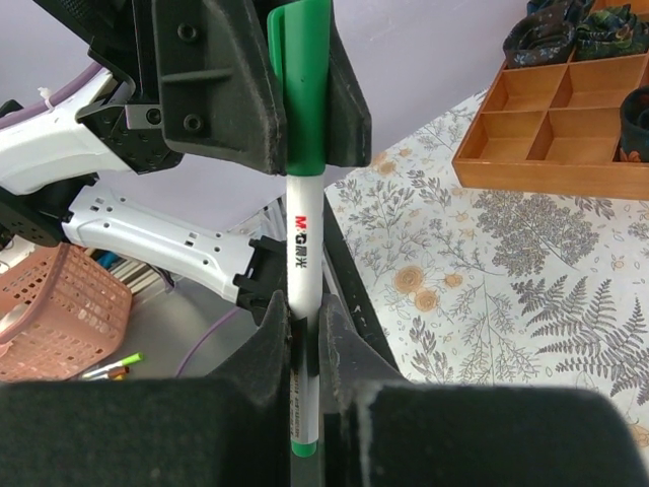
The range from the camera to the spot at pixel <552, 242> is 0.479 metres.
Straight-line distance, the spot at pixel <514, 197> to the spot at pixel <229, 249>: 0.347 metres.
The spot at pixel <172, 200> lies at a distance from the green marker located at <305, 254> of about 0.685 metres.
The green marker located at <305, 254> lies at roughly 0.121 metres from the camera.
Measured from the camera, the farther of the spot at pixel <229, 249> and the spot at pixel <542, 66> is the spot at pixel <542, 66>.
